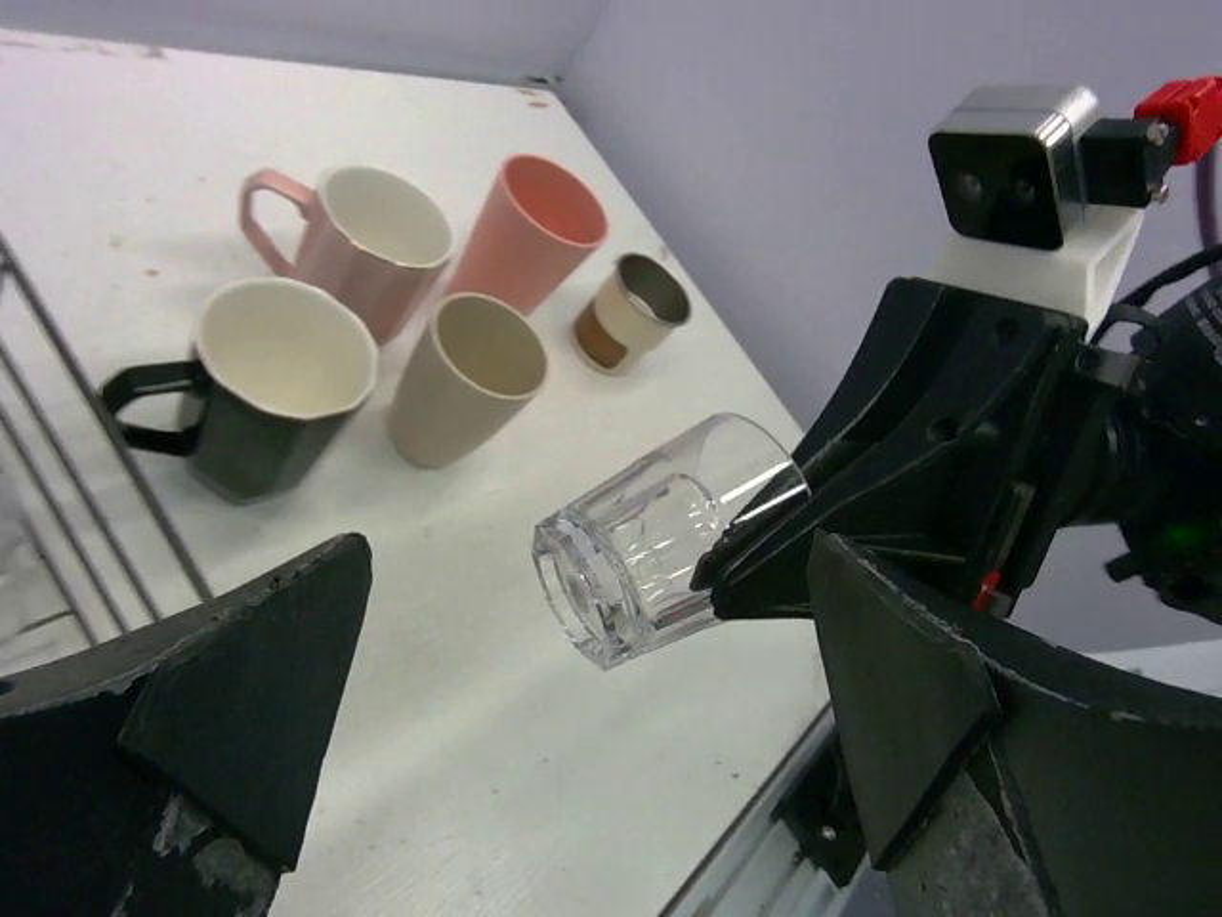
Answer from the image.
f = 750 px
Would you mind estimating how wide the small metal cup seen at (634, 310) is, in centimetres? About 6.9 cm
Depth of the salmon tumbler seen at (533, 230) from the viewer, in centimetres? About 49.6 cm
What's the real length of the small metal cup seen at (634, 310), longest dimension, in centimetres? About 10.4 cm
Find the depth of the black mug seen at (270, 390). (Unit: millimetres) About 357 mm
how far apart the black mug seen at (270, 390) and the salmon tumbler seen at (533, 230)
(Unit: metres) About 0.215 m
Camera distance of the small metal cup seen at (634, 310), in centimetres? About 60.5 cm
